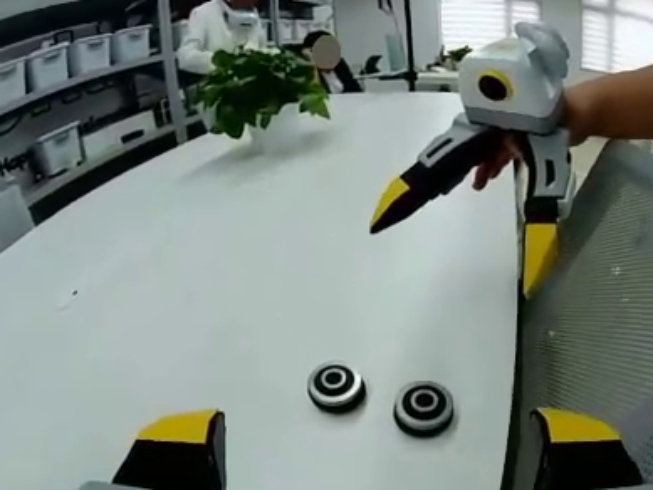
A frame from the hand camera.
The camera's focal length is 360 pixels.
pixel column 160, row 116 depth (m): 2.58
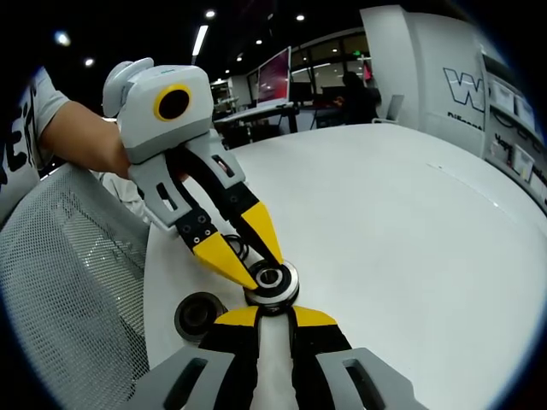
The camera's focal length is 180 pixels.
pixel column 232, row 221 depth (m): 0.14
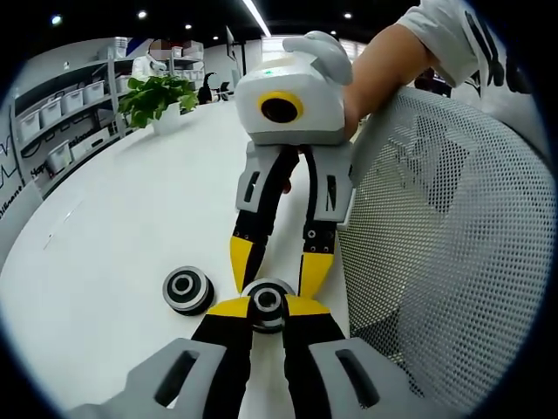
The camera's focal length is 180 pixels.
pixel column 284, row 257 depth (m): 0.18
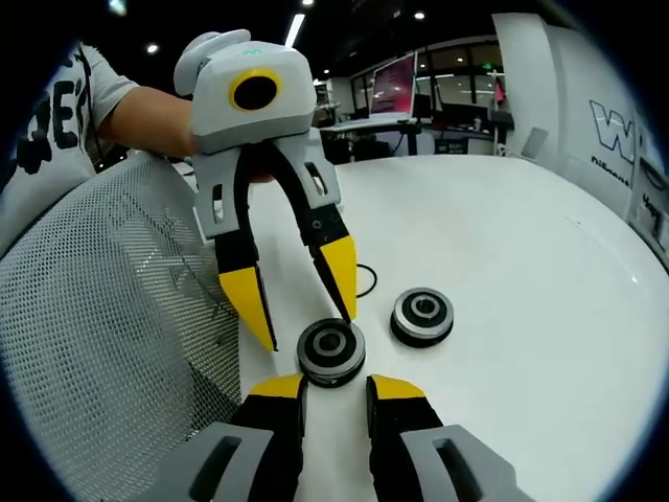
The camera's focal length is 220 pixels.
pixel column 347, row 270 depth (m): 0.13
